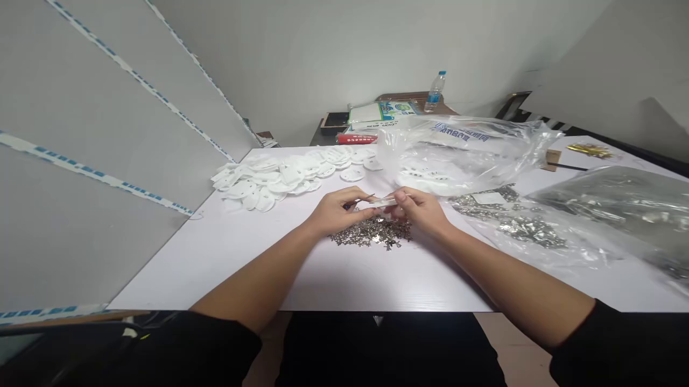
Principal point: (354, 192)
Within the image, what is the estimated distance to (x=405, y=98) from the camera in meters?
1.059

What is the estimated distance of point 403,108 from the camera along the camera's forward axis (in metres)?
0.970

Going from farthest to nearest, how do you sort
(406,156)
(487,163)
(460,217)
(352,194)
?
(406,156) → (487,163) → (460,217) → (352,194)

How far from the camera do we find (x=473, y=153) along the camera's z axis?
45.0 centimetres

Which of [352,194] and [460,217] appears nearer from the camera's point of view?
[352,194]

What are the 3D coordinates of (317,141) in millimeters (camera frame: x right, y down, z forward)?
(-195, -362, 898)

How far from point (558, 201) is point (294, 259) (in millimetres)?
531

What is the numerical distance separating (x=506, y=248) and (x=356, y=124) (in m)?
0.856

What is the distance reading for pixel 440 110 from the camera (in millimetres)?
993

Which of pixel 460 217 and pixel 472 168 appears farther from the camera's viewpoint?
pixel 472 168

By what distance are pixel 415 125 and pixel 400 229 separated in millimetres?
357

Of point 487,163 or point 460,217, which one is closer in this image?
point 460,217

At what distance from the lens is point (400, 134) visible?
30.5cm

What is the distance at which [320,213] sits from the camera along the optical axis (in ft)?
0.862

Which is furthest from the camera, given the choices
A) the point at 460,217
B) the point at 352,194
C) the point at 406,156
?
the point at 406,156

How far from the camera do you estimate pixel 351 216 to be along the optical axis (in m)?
0.264

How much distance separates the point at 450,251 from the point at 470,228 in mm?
122

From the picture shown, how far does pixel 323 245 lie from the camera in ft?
1.059

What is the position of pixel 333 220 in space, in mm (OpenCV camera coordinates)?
(-32, 56, 261)

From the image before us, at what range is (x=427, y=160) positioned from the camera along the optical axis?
1.626 feet

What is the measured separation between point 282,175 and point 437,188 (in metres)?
0.379

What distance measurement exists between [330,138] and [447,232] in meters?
0.854

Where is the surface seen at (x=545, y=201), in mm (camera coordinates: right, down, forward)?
(412, 25, 366)
